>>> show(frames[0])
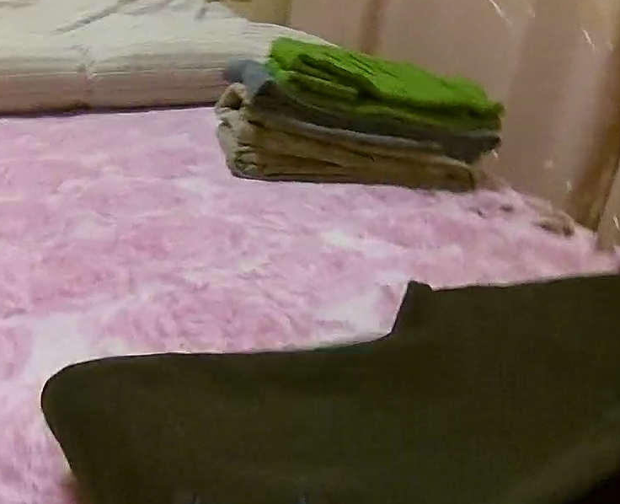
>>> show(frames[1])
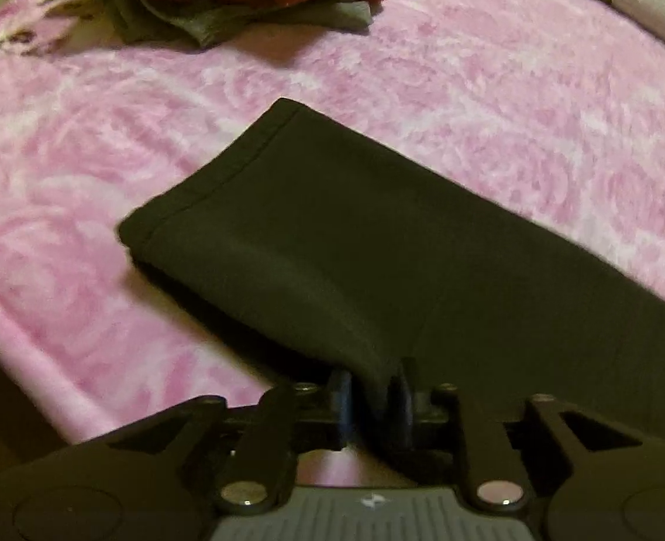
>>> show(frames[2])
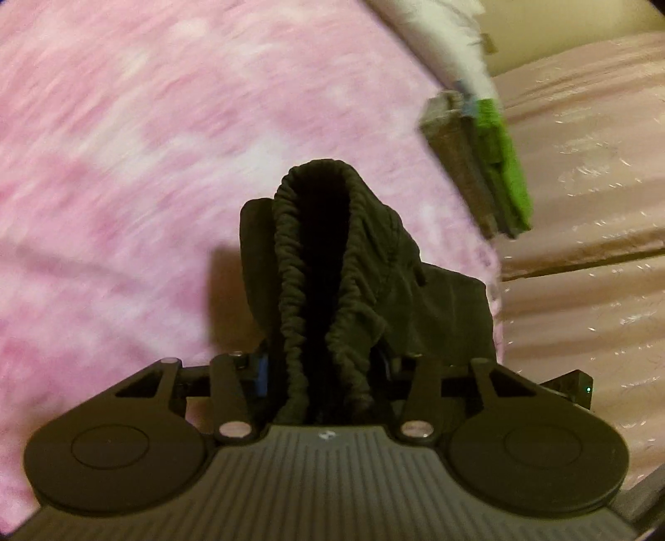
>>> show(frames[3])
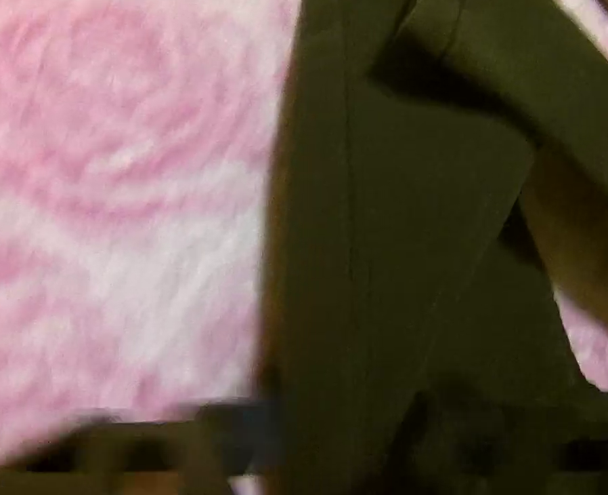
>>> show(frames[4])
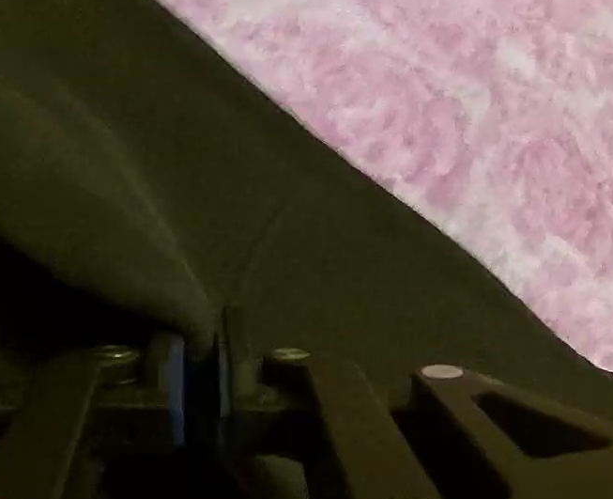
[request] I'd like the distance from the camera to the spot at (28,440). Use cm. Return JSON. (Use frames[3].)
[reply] {"estimate_cm": 10.7}
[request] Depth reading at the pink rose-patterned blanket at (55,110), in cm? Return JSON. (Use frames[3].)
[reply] {"estimate_cm": 13.7}
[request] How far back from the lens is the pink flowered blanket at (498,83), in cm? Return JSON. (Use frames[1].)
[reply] {"estimate_cm": 35.4}
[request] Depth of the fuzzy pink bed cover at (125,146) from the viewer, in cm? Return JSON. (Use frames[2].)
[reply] {"estimate_cm": 16.6}
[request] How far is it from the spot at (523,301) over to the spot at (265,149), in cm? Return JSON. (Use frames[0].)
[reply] {"estimate_cm": 38.3}
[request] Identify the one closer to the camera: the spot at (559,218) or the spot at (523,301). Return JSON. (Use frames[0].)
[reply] {"estimate": "spot at (523,301)"}
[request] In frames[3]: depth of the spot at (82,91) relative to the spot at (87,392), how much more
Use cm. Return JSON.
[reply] {"estimate_cm": 2.4}
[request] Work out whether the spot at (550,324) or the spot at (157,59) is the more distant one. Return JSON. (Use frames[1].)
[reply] {"estimate": "spot at (157,59)"}
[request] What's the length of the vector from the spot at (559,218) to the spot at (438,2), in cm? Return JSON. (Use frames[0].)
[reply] {"estimate_cm": 110.7}
